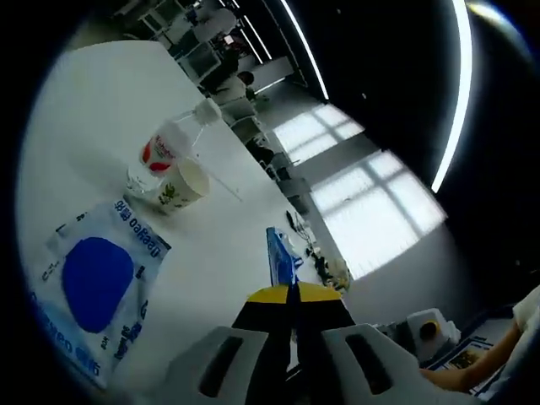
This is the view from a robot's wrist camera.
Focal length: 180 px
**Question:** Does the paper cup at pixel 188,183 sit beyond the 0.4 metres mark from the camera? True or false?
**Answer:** False.

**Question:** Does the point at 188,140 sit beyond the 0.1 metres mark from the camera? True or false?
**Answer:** True.

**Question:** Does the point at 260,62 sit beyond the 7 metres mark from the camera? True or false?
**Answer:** False.

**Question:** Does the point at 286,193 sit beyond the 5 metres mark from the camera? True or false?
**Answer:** False.

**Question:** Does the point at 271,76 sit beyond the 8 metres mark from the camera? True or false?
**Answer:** False.

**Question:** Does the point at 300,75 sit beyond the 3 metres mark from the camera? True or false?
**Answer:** True.

